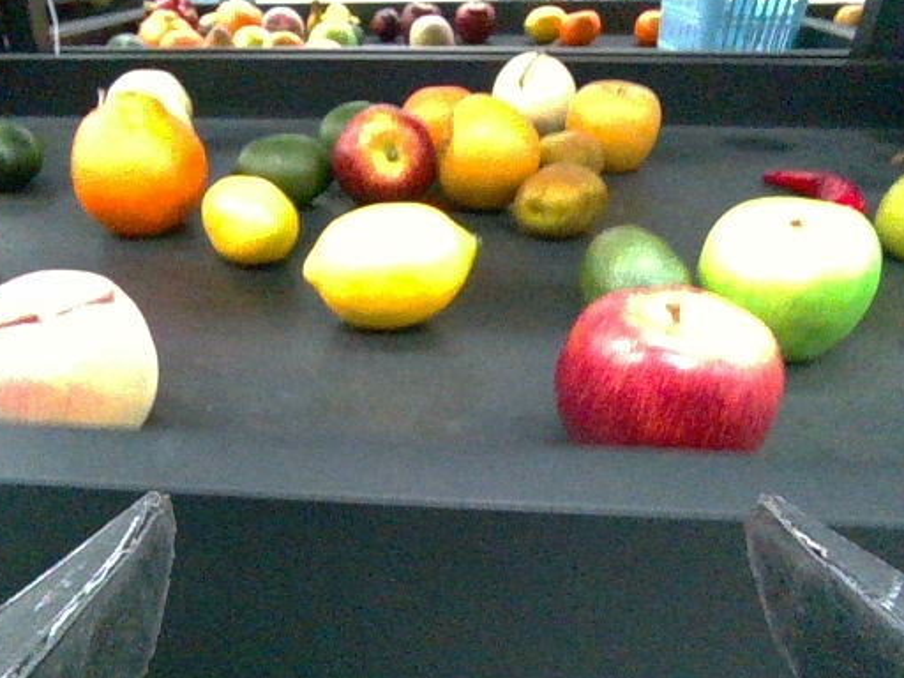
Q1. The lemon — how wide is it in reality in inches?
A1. 3.0

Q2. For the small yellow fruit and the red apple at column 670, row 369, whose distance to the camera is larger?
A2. small yellow fruit

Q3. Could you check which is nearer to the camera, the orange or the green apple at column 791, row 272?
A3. green apple

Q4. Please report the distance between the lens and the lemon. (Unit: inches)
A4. 14.2

